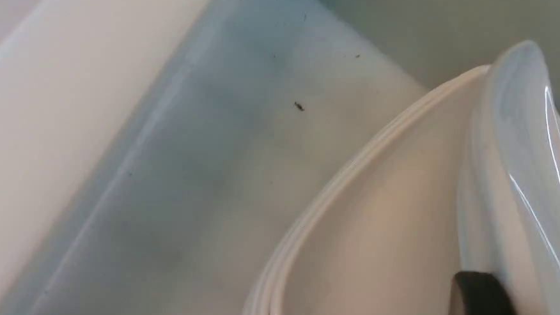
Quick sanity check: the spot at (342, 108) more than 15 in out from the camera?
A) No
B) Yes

A)

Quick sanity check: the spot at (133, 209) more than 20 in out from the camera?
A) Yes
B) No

B)

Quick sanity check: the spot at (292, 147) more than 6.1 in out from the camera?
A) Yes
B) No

A)

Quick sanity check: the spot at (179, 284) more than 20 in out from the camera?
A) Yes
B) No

B)

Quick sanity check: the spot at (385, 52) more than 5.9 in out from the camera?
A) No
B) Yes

B)

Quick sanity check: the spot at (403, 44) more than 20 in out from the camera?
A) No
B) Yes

A)

